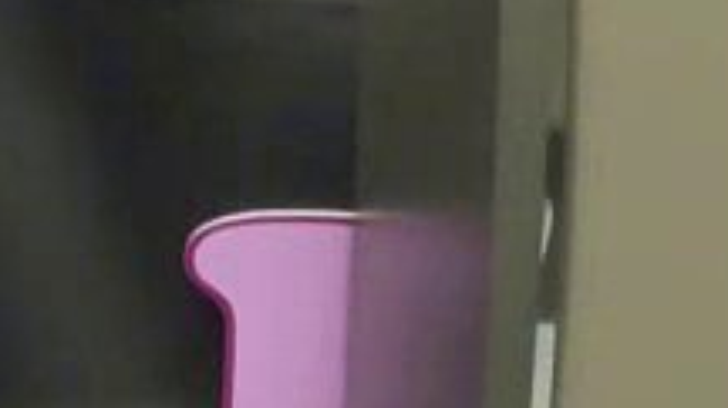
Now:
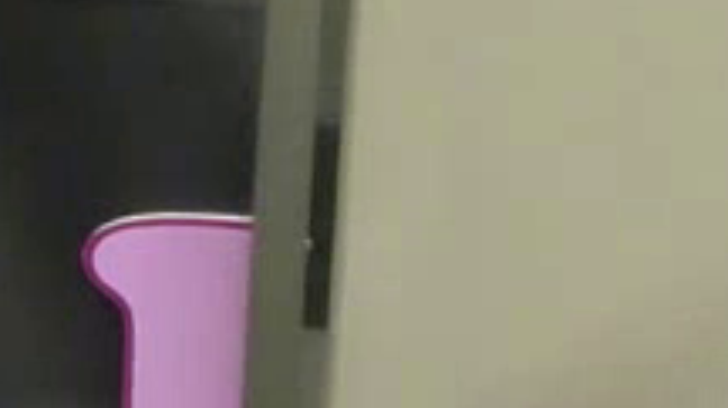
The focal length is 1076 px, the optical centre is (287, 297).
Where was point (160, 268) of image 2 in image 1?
[260, 267]
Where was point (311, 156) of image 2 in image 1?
[545, 158]
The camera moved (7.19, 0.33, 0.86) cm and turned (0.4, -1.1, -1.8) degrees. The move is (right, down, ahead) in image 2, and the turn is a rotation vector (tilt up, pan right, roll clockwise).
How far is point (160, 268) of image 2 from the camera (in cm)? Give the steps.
Match in image 1: (260, 267)
Lens distortion: small
Corrected for the turn = (260, 267) rotated by (-0.4, 1.1, 1.8) degrees = (282, 274)
Parallax in x = 282 − 160 = 122 px
Pixels from centre = 282 − 287 = -5 px
Depth = (focal length × move right − pixels from centre × move ahead) / parallax = (1076 × 7.19 − (-5) × 0.86) / 122 = (7736.44 − (-4.3)) / 122 = 7740.74 / 122 = 63.4 cm
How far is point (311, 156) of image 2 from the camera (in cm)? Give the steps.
Match in image 1: (545, 158)
Lens distortion: too large to triangulate
Estimated depth ≈ 28.1 cm
